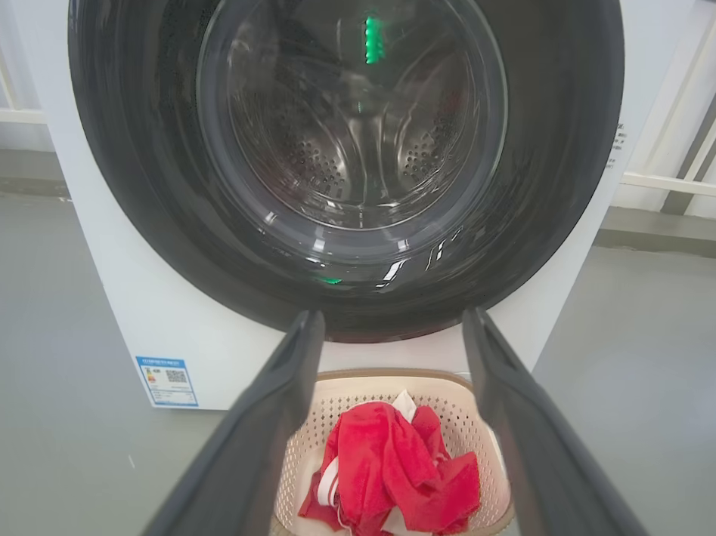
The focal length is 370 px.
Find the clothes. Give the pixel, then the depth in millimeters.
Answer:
[392,472], 395 millimeters

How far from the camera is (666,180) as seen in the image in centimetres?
134.0

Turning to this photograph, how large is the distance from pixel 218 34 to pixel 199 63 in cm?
3.3

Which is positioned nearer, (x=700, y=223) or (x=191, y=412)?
(x=191, y=412)

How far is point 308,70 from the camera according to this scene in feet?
1.31

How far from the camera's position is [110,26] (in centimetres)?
32.9

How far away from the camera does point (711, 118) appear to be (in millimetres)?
1220

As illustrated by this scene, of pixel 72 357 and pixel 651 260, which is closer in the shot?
pixel 72 357

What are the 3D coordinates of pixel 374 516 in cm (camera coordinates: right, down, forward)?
(2.0, 29.0, 40.9)

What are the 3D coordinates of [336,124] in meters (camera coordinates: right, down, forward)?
(-0.021, -0.161, 0.427)

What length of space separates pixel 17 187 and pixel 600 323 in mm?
1844

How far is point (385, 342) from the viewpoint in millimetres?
536

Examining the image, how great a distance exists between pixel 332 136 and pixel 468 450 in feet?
1.60

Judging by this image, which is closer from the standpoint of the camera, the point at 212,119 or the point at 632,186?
the point at 212,119

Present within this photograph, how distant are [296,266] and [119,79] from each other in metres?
0.24

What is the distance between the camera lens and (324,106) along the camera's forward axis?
0.42 metres

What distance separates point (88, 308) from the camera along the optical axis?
871 mm

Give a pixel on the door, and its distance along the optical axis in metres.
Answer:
(347,148), 0.440 metres

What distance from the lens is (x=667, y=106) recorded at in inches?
49.17
